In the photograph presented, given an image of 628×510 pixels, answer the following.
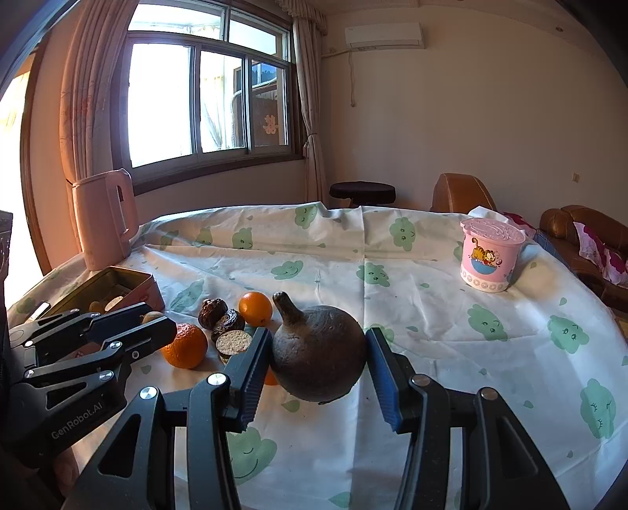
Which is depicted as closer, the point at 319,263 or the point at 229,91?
the point at 319,263

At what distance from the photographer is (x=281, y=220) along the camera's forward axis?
43.3 centimetres

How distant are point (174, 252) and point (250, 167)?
4.874 feet

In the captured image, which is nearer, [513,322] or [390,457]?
[390,457]

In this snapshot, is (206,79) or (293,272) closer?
(293,272)

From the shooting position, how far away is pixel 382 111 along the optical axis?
6.436ft

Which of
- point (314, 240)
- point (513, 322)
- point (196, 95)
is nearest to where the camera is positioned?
point (513, 322)

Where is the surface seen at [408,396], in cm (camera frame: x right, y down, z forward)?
(3.2, 4.3, 7.0)

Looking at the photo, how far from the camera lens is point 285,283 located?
1.031 feet

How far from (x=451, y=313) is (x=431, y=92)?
2424 mm

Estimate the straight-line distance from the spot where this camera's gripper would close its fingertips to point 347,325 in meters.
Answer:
0.029

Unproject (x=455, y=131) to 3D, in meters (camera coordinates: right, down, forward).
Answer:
(1.317, -1.315, 1.717)

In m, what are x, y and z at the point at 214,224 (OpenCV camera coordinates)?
(-0.207, -0.092, 0.452)

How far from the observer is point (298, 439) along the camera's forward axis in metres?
0.136

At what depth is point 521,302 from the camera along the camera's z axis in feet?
0.785

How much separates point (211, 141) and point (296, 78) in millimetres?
1191

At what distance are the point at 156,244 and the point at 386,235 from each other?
0.479m

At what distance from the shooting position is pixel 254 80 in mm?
1554

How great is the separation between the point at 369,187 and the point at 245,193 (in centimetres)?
106.4

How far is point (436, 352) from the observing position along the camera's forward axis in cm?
19.7

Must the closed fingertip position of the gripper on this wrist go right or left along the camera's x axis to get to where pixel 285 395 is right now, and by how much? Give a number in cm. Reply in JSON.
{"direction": "left", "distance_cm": 2.5}

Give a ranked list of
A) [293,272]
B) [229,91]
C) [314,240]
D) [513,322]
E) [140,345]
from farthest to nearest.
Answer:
[229,91] > [314,240] > [293,272] > [513,322] > [140,345]

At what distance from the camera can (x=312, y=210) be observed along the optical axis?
43.6cm

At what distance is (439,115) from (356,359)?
249.7cm

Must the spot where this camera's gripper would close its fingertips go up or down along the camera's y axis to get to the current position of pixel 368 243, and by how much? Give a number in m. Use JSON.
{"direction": "up", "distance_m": 0.081}

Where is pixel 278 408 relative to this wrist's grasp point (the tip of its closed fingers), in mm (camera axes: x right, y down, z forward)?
(-30, 68, 31)

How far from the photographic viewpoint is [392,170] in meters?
2.201
